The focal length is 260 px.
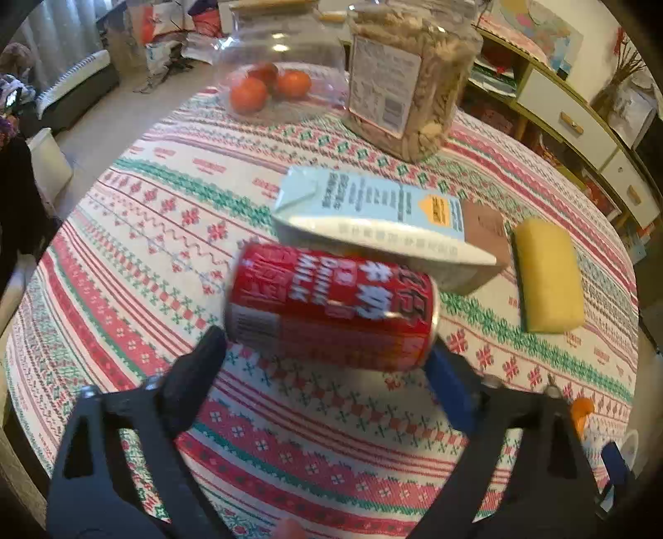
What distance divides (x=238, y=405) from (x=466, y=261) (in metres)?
0.134

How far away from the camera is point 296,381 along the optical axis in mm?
121

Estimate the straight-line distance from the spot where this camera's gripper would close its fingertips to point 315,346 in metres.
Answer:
0.039

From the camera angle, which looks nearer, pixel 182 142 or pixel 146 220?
pixel 146 220

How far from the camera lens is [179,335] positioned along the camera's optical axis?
0.422 ft

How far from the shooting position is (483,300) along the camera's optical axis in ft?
0.470

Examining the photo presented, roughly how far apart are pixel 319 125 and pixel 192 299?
0.598ft

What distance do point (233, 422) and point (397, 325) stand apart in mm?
98

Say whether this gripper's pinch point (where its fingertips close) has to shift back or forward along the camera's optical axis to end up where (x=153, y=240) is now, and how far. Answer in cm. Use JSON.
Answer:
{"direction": "forward", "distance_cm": 2.6}

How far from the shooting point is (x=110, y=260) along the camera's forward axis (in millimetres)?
149

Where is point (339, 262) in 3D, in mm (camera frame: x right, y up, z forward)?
(7, -1, 98)

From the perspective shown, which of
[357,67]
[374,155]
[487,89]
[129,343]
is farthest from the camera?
[487,89]

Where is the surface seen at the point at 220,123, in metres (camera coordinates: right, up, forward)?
(-0.102, 0.140, 0.219)

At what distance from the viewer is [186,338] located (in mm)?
128

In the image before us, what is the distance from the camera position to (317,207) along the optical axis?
0.112m

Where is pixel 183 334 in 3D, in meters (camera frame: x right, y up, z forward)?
(-0.080, -0.043, 0.129)

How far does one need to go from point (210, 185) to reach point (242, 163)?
0.103ft

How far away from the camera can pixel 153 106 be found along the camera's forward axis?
859mm

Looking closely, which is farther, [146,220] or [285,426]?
[146,220]

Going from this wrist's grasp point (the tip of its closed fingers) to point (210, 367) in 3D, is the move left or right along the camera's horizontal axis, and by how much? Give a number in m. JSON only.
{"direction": "left", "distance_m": 0.042}

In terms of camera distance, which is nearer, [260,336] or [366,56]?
[260,336]

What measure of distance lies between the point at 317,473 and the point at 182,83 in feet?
5.007

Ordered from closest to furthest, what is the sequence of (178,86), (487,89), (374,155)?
(374,155) < (487,89) < (178,86)

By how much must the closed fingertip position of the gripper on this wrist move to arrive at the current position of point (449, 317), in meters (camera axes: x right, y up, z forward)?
(0.078, 0.000, 0.006)

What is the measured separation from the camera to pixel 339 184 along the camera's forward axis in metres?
0.117

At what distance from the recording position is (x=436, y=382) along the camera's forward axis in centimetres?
8.5

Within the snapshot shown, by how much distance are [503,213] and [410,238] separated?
14.5 cm
